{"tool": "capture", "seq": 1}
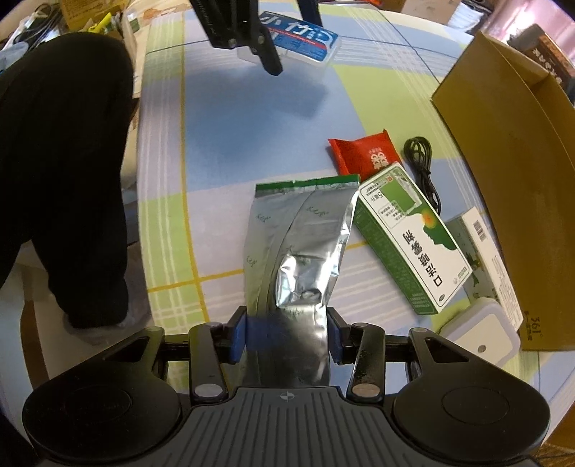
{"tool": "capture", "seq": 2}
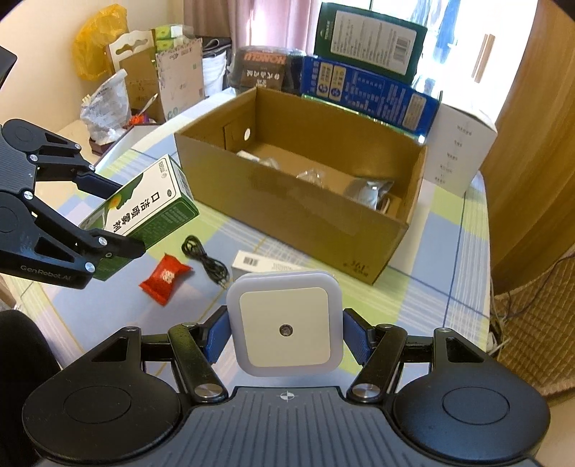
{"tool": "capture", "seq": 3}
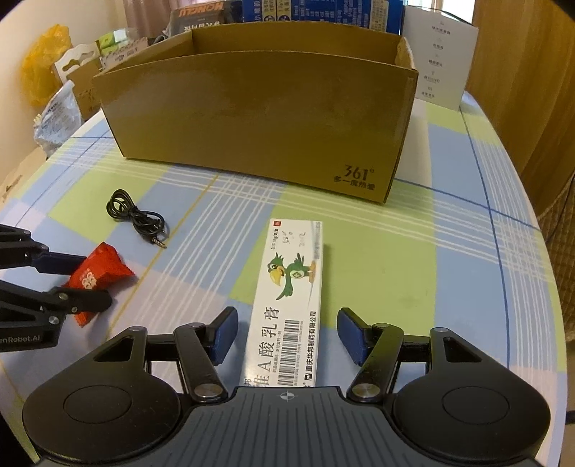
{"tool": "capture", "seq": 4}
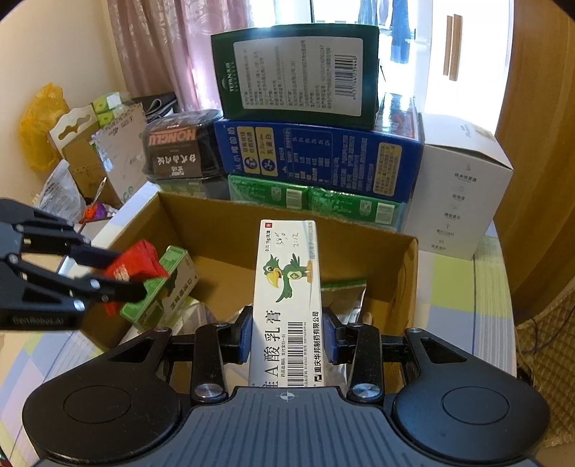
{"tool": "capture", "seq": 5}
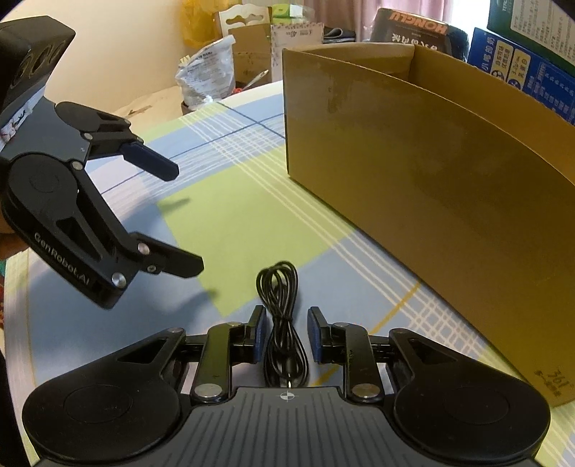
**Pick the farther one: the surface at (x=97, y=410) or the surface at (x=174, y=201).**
The surface at (x=174, y=201).

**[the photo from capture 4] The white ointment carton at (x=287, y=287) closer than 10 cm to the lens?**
Nope.

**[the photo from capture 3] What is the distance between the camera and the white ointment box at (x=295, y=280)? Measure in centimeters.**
14.4 cm.

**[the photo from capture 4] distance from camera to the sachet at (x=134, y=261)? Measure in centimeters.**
18.7 cm.

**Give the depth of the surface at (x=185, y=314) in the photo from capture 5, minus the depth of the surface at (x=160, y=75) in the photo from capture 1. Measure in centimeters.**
-4.0 cm.

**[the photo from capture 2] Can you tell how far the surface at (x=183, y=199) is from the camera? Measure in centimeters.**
18.3 cm.

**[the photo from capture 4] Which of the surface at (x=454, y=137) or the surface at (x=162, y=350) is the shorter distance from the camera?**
The surface at (x=162, y=350).

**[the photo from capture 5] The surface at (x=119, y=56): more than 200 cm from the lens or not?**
Nope.

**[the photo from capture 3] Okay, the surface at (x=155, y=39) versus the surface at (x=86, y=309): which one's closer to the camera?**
The surface at (x=86, y=309).

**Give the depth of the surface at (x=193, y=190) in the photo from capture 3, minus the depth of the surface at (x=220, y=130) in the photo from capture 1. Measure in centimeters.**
5.7 cm.

